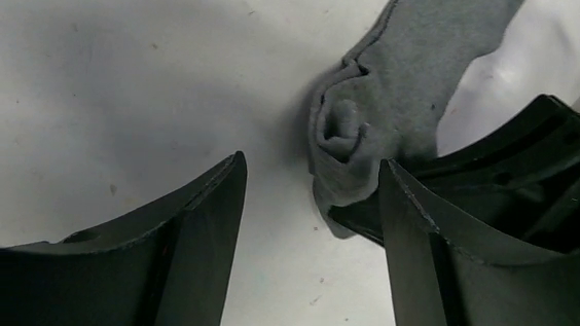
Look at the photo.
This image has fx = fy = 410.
Left or right of the claw is the grey sock seen at column 377, row 109? Answer in a sentence.
Answer:
In the photo, the grey sock seen at column 377, row 109 is found to the right of the gripper.
Compute the distance along the gripper's forward axis from the finger tips to the grey sock seen at column 377, row 109. In m, please. Answer in a sentence.
Answer:
Ignoring sideways offset, the grey sock seen at column 377, row 109 is ahead of the fingertips along the gripper's pointing direction by 0.050 metres.
